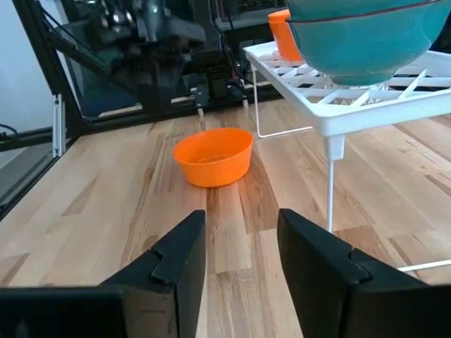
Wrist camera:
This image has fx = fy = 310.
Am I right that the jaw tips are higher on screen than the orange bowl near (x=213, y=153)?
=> No.
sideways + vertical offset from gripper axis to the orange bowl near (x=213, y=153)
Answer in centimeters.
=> Move 1.4 cm left and 9.5 cm down.
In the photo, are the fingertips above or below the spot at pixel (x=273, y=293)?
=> In the photo, the fingertips are above the spot at pixel (x=273, y=293).
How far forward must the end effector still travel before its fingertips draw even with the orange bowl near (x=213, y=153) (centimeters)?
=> Something like 38.4 cm.
